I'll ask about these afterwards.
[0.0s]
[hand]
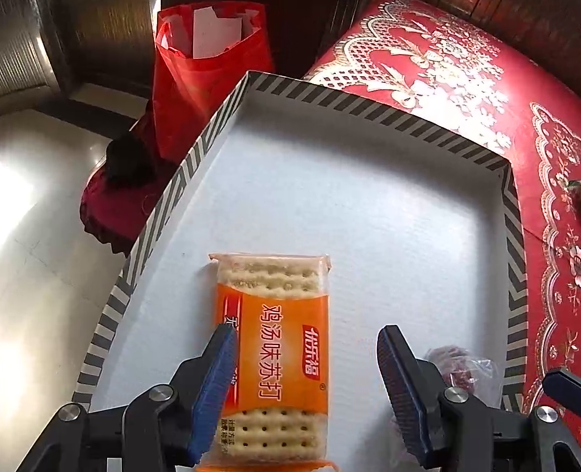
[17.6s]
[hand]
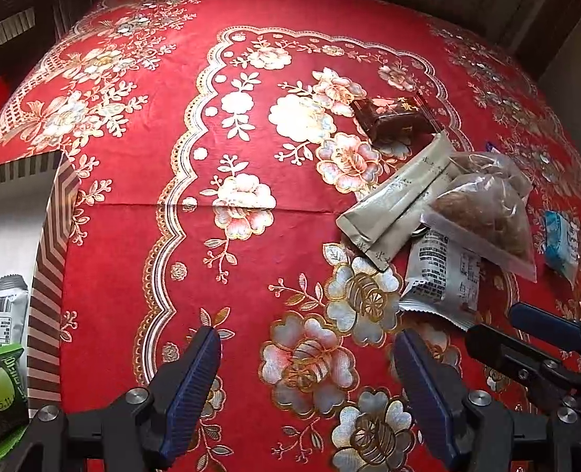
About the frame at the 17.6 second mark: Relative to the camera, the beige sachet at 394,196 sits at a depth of 8.8 in.
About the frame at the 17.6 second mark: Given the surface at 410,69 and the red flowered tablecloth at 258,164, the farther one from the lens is the surface at 410,69.
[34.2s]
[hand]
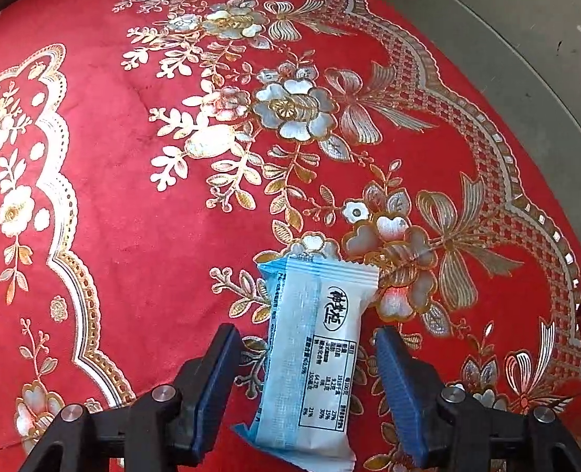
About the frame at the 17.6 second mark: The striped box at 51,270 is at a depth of 6.3 in.
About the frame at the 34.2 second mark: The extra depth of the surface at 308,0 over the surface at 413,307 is 3.6 in.
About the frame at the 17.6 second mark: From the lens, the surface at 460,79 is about 14.5 in away.
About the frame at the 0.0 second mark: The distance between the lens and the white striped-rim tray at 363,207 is 8.6 in.
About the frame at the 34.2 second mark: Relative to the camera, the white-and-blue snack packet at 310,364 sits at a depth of 4.1 in.
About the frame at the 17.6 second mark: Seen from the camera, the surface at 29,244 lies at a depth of 7.3 in.
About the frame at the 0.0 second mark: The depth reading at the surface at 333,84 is 11.3 in.
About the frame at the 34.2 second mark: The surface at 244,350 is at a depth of 5.0 in.
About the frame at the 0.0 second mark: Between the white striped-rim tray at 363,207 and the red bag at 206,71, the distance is 13.3 in.
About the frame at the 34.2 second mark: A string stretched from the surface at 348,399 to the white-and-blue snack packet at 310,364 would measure 0.7 in.
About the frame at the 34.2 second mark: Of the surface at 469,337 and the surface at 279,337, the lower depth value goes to the surface at 279,337.
